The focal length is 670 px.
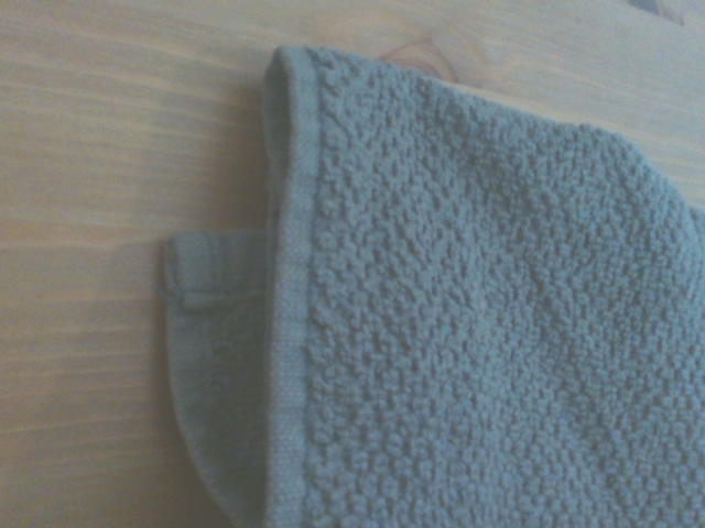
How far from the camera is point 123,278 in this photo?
141mm

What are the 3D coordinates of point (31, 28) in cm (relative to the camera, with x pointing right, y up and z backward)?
(-6.6, 4.9, -13.9)

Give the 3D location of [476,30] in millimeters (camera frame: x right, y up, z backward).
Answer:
(39, 74, -211)

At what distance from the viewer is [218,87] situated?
160 millimetres

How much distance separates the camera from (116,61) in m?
0.148

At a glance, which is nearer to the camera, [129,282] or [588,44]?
[129,282]

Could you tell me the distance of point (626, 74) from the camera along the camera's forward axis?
25.2cm

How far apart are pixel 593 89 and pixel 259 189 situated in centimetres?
14.1

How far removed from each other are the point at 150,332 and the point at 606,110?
0.593 feet

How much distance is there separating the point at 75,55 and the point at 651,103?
20.8 centimetres

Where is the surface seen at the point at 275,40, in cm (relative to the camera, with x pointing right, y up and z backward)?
(-1.9, 5.7, -17.1)

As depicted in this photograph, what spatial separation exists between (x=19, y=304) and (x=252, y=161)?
61mm

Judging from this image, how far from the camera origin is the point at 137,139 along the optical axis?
0.148 meters

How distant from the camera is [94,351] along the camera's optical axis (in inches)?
5.35

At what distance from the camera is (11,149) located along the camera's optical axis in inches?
5.27

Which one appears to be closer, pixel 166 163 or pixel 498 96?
pixel 166 163

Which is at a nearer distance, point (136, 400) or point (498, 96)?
point (136, 400)

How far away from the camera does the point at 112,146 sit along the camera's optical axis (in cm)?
14.5

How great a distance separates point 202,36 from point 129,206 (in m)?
0.046

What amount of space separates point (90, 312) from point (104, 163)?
0.032 m

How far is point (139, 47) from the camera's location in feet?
0.495
